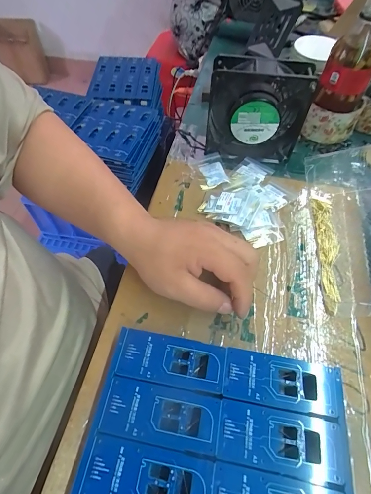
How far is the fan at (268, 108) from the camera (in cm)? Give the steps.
Edges: (208, 97), (313, 97)
True size ≈ 13.8 cm
Size in pixels = 313 - 208 = 105 px
Focal length ≈ 290 px
Depth = focal length * true size / size in pixels = 290 * 13.8 / 105 = 38.1 cm
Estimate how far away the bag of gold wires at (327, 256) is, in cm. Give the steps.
Edges: (319, 199), (334, 315)
True size ≈ 13.1 cm
Size in pixels = sqrt((334 - 319)^2 + (315 - 199)^2) = 117 px
Depth = focal length * true size / size in pixels = 290 * 13.1 / 117 = 32.5 cm
